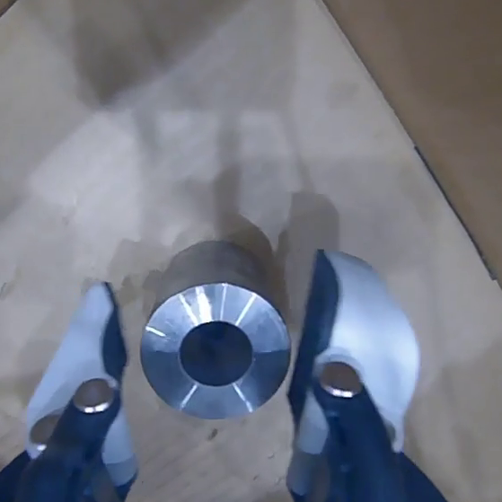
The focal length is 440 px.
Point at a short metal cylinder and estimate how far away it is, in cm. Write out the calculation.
Position in the image: (216, 338)
Opposite edges: (154, 309), (288, 355)
Apparent size = sqrt((288 - 154)^2 + (355 - 309)^2) = 142 px
True size: about 3.6 cm
Depth = focal length * true size / apparent size = 440 * 3.6 / 142 = 11.2 cm
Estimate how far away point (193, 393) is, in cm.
11.4
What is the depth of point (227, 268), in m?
0.12
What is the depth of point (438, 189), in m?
0.15
